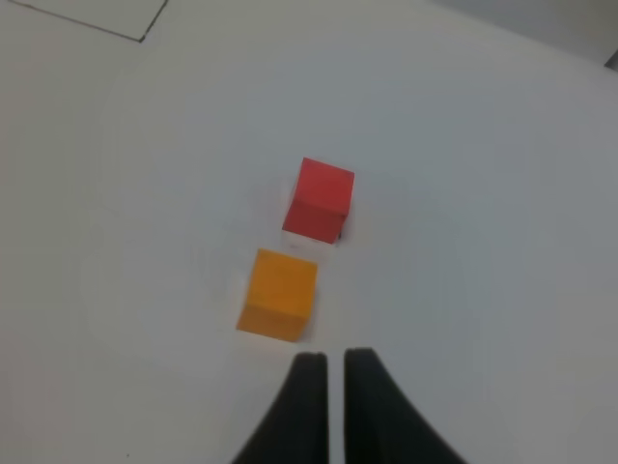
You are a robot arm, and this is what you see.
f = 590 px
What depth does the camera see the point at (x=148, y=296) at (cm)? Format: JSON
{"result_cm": 37.2}
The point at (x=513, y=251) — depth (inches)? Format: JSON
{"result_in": 18.9}
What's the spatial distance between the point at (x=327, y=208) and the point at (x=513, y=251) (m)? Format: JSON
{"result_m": 0.175}
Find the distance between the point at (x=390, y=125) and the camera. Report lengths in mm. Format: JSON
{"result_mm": 530}
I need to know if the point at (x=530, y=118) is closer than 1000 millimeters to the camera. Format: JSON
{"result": true}
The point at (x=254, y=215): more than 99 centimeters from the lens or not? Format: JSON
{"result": false}
